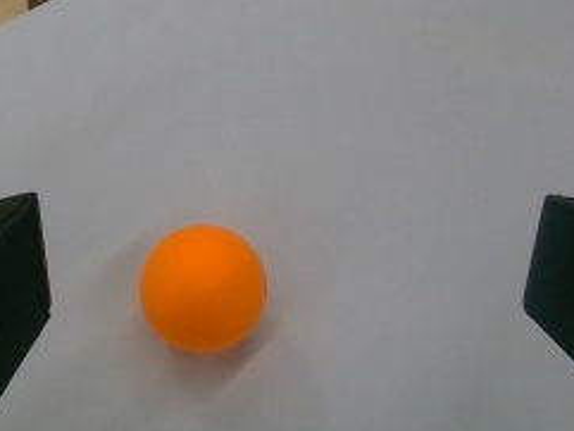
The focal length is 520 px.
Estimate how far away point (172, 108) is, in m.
0.23
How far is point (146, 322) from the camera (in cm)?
17.8
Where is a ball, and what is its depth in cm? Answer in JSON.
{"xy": [203, 286], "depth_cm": 15.2}
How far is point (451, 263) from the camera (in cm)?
20.2
